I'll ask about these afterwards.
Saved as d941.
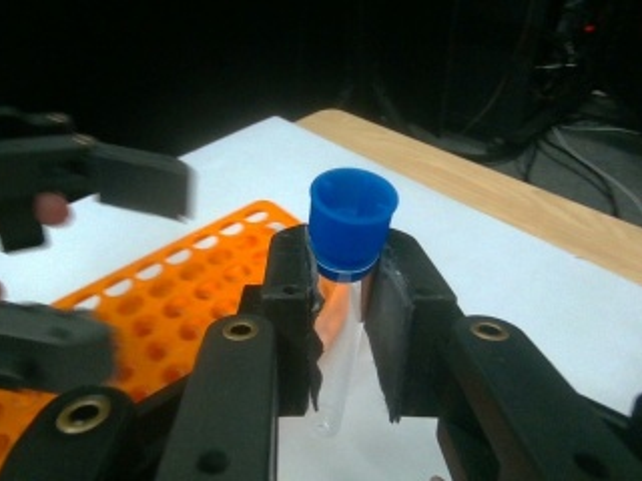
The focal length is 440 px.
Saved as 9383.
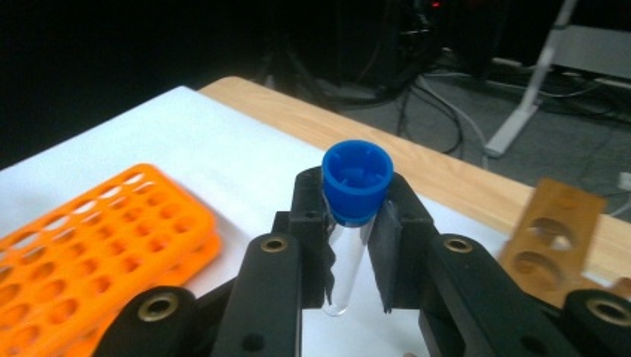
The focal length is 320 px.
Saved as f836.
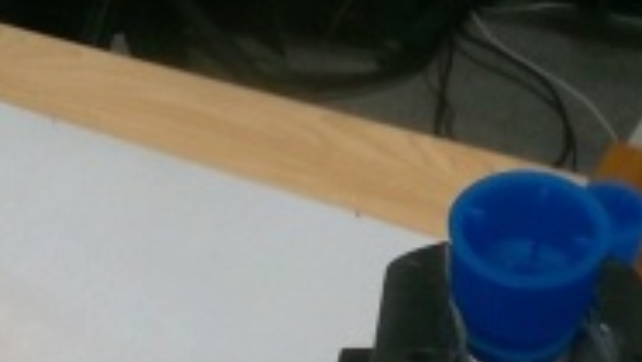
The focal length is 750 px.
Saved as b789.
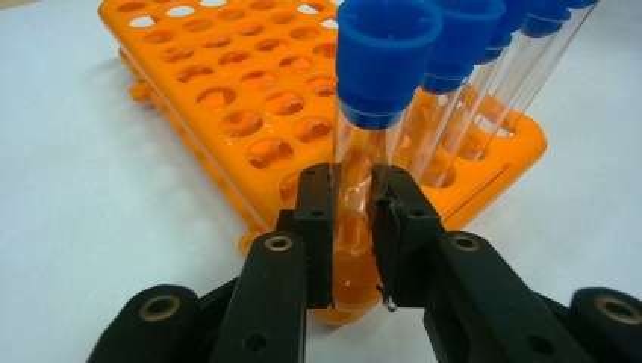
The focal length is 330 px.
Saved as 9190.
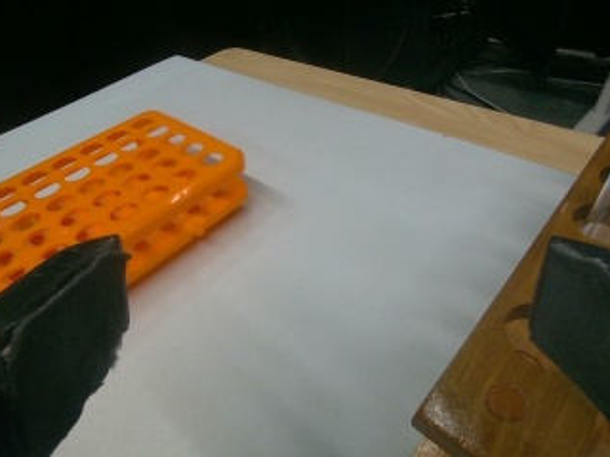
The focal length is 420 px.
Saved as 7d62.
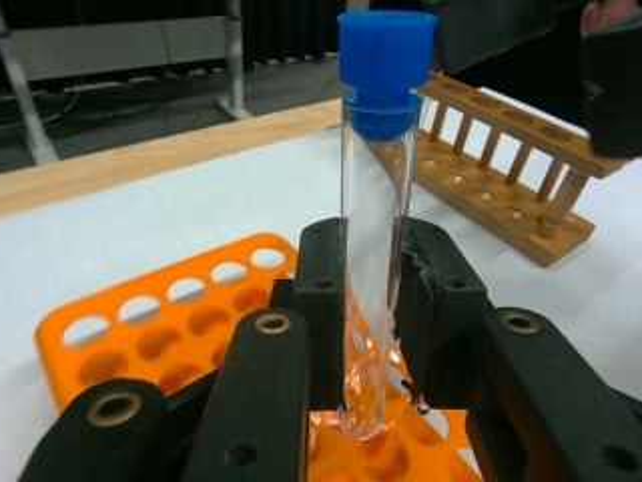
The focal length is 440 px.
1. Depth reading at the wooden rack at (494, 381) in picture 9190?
About 11.6 cm.
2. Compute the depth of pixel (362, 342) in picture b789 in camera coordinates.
Looks like 13.5 cm.
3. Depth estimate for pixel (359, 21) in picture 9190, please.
139.3 cm from the camera.
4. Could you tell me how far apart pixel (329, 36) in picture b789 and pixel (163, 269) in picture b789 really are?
Around 15.0 cm, point to point.
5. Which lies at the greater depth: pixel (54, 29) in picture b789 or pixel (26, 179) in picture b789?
Pixel (54, 29) in picture b789 is deeper.
